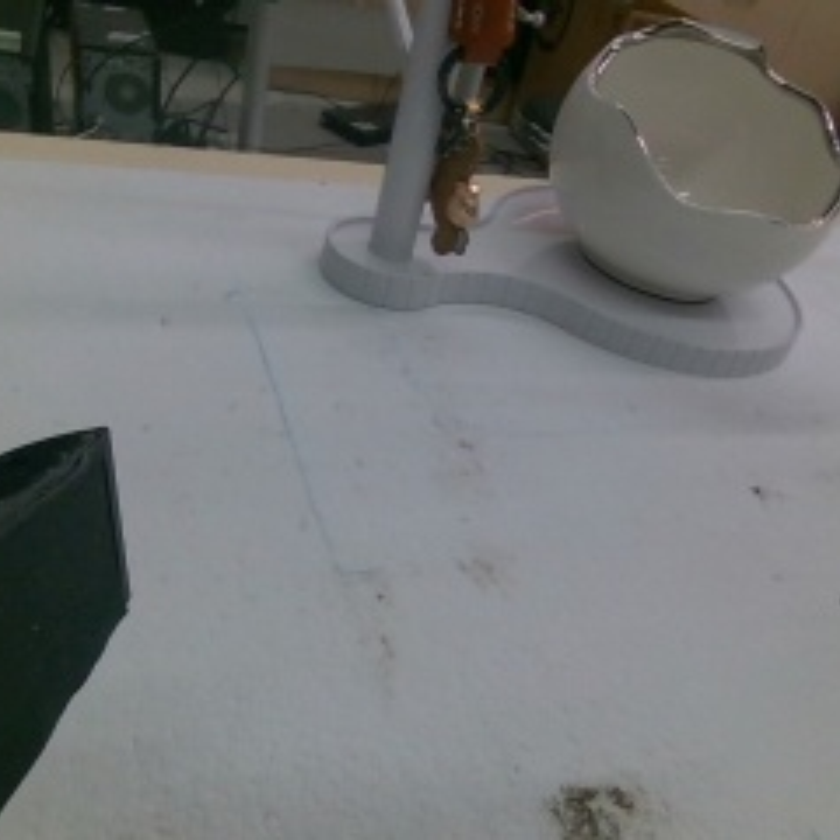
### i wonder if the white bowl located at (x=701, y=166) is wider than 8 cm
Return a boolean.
True

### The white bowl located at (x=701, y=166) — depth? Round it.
Approx. 40 cm.

